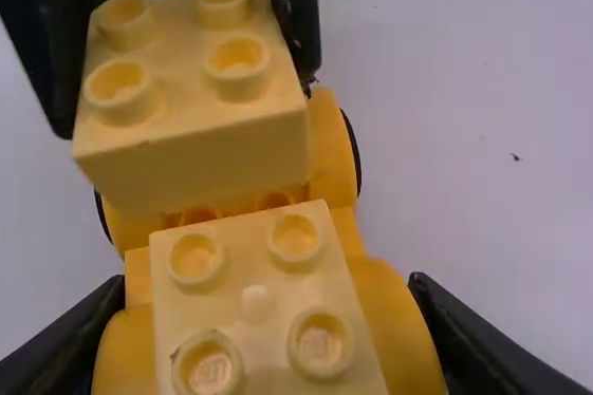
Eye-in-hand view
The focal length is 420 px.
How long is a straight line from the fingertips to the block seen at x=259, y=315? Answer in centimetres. 3.3 centimeters
